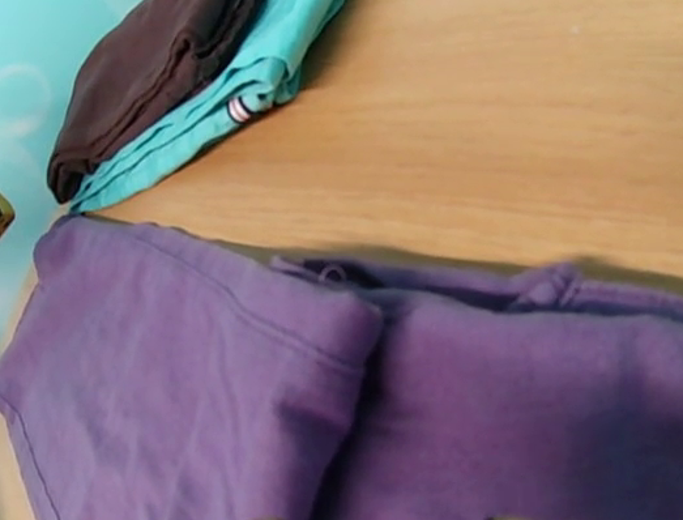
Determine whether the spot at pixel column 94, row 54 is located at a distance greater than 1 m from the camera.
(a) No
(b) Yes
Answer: a
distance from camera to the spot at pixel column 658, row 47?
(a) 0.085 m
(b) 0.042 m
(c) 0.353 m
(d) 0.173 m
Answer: d
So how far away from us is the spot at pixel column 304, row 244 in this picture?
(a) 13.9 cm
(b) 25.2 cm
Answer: b
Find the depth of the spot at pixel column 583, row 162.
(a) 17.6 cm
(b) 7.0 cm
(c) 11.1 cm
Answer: a
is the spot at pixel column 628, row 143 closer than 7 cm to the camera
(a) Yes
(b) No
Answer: b
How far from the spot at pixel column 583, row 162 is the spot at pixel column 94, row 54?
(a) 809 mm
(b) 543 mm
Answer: b
